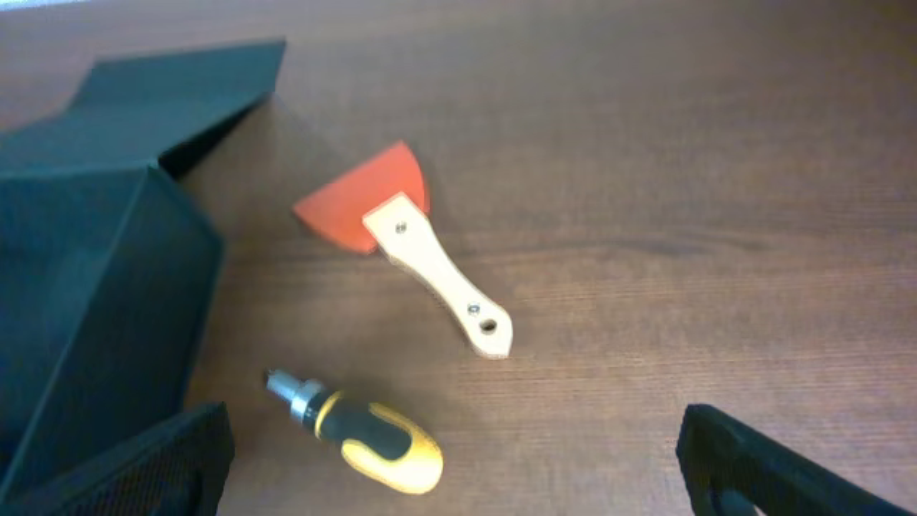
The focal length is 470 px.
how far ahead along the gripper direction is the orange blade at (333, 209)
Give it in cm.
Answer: About 23.9 cm
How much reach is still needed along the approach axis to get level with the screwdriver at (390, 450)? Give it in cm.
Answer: About 8.7 cm
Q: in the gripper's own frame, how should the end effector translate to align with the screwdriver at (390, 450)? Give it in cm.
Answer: Left: 3.0 cm, down: 10.1 cm
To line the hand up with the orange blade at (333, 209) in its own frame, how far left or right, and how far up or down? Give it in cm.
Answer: Left: 8.7 cm, down: 3.5 cm
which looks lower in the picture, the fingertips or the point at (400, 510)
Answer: The point at (400, 510)
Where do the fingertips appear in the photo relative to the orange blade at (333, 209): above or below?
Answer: Below
